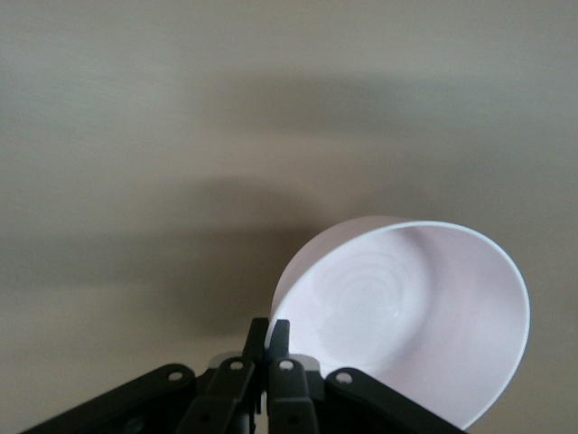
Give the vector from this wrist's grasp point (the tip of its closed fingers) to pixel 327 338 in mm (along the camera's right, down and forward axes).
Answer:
(31, 5, 37)

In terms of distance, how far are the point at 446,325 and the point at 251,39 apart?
0.647 feet

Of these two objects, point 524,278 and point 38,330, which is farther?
point 524,278

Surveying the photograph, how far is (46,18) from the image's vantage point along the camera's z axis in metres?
0.181

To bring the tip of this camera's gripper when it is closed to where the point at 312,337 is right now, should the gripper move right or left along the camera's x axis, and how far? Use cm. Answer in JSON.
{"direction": "right", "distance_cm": 2.2}

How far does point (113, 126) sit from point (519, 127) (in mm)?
269

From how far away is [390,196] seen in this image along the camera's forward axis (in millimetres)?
247

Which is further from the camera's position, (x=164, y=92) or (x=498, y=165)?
(x=498, y=165)

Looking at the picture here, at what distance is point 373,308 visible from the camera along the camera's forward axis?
206 millimetres

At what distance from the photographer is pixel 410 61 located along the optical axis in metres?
0.218

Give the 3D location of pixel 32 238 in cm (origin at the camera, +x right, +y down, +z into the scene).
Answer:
(-16.1, 1.1, 21.6)

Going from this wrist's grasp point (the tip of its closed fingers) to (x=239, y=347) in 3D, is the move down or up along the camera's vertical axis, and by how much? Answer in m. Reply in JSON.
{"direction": "down", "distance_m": 0.035}

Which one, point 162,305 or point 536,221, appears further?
point 536,221

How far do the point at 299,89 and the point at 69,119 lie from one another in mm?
134

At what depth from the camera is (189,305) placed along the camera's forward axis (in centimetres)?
24.9

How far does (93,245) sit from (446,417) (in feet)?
0.747

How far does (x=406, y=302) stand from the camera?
0.206 meters

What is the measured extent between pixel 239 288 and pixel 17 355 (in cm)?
15.9

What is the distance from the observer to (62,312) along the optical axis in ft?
0.771

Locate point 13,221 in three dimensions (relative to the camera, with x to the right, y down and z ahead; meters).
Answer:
(-0.169, 0.001, 0.210)

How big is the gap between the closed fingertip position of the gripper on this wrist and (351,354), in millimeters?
64

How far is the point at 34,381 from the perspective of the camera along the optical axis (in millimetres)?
249

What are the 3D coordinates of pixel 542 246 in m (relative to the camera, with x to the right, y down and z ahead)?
(0.206, 0.021, 0.285)

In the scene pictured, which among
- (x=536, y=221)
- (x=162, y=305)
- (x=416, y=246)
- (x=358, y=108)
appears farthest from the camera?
(x=536, y=221)

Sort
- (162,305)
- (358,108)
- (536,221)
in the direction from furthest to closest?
(536,221) → (162,305) → (358,108)

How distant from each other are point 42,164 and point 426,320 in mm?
243

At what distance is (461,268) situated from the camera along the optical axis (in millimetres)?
184
